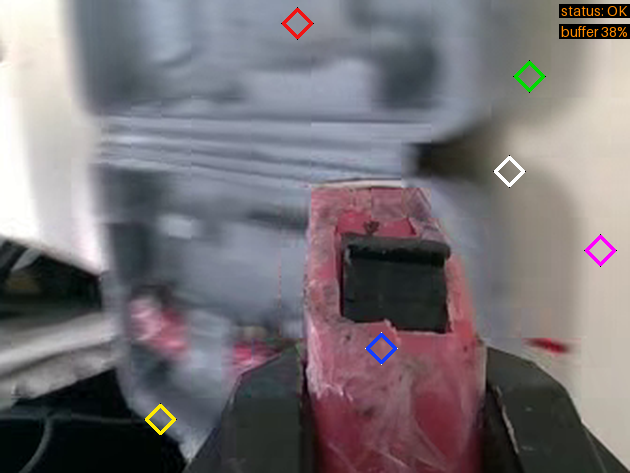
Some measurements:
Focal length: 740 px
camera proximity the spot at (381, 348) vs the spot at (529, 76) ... the spot at (381, 348)
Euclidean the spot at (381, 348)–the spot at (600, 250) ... 0.103 m
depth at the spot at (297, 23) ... 0.210 m
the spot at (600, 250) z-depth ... 0.157 m
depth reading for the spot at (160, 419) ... 0.326 m
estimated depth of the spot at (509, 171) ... 0.169 m
